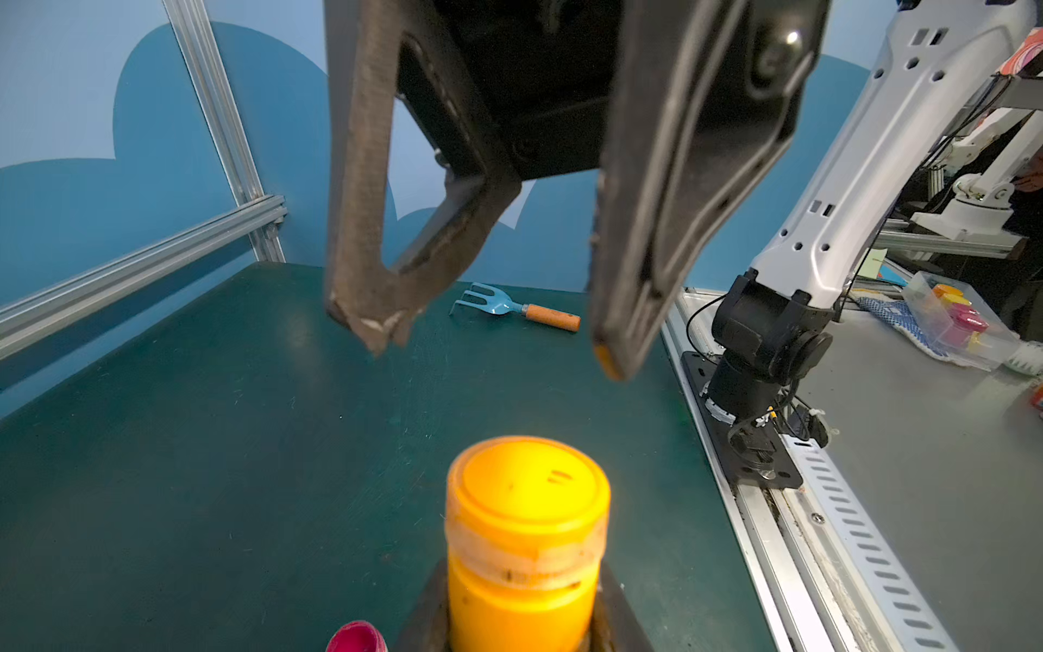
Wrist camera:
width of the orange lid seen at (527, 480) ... 0.030 m
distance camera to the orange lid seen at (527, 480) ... 0.071 m
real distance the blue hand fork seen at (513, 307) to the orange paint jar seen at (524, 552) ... 0.493 m
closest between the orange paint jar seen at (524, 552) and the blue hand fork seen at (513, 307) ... the orange paint jar
